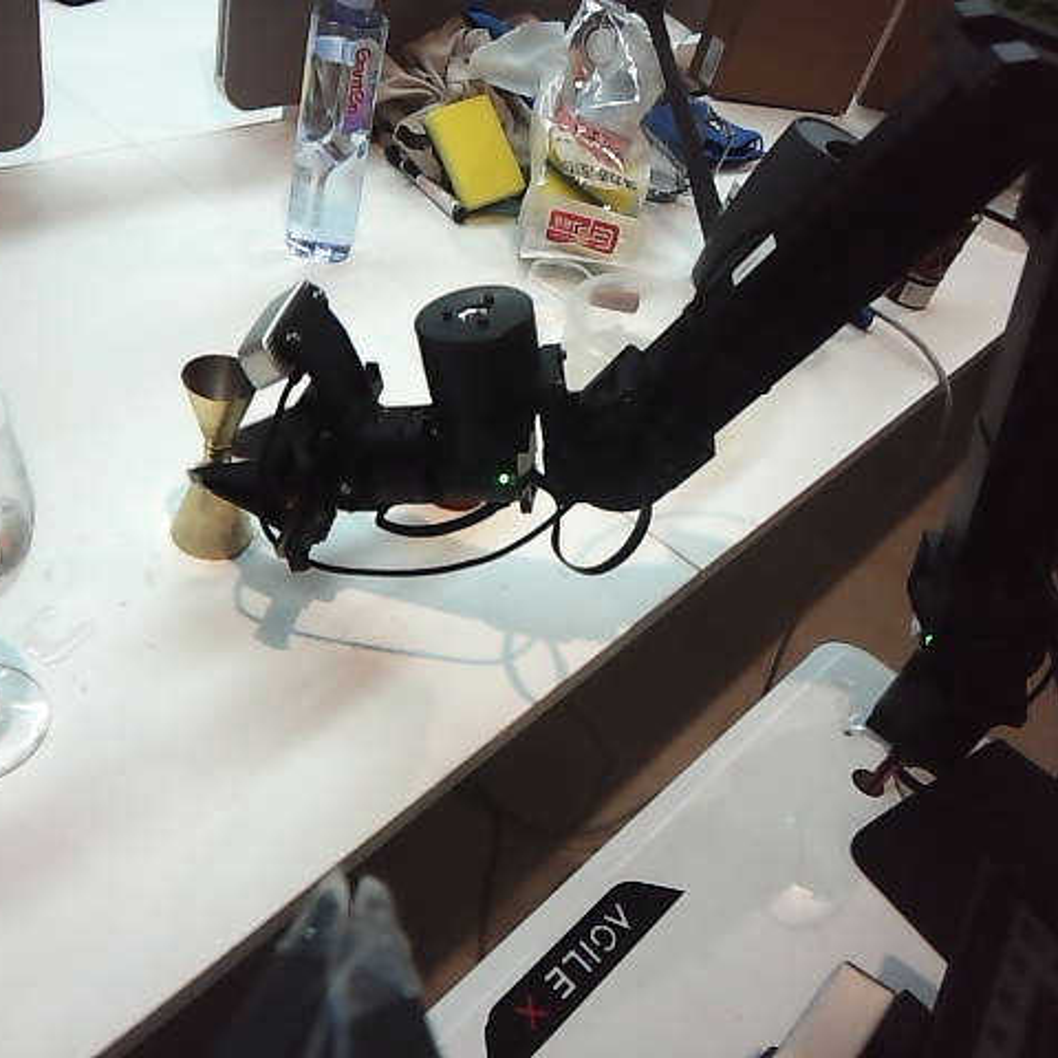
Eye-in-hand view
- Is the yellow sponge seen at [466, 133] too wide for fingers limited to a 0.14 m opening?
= no
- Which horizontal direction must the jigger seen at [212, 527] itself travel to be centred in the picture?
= right
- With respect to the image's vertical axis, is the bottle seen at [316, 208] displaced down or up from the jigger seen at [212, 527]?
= up
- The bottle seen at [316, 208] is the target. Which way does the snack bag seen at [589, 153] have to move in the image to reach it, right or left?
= left
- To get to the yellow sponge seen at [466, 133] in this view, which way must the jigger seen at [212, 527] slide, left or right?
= right
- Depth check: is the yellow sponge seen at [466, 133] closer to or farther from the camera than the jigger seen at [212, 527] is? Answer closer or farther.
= farther
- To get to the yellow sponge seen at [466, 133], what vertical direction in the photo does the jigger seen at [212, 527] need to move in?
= up
